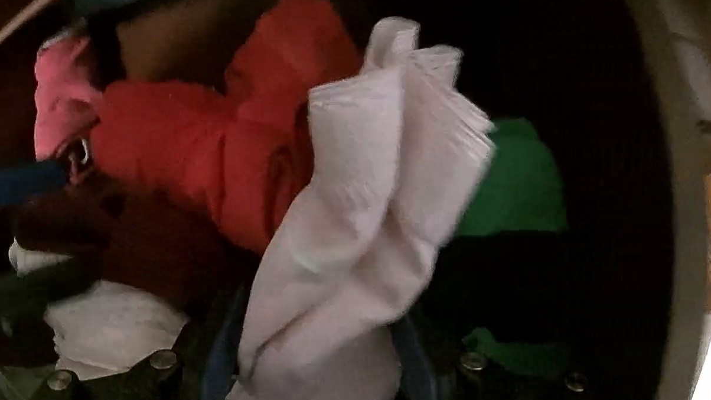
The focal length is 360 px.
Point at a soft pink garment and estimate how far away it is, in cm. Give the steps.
Pixel: (401, 148)
Edge pixels: (281, 224), (432, 270)
Apparent span = √((432 − 281)² + (270 − 224)²) = 158 px
Actual span ≈ 3.6 cm
Depth = focal length × actual span / apparent span = 360 × 3.6 / 158 = 8.2 cm
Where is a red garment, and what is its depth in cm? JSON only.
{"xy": [234, 158], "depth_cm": 12.1}
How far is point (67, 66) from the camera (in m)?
0.217
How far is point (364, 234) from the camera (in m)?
0.076
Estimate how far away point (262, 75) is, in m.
0.136
